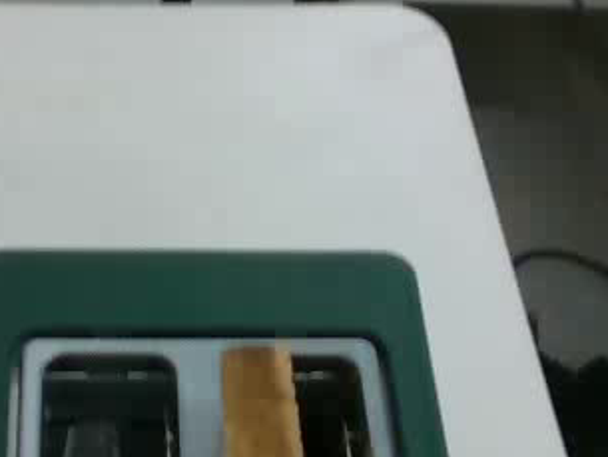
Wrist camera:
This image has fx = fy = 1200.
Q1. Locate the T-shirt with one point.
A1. I'd need a view that shows the T-shirt, and this one doesn't.

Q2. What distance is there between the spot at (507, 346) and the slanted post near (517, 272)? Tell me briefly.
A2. I don't see the slanted post anywhere in the frame.

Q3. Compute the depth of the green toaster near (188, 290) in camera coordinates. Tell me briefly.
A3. It's roughly 321 mm from the lens.

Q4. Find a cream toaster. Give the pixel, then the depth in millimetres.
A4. I can't answer that: there isn't a cream toaster in the photo.

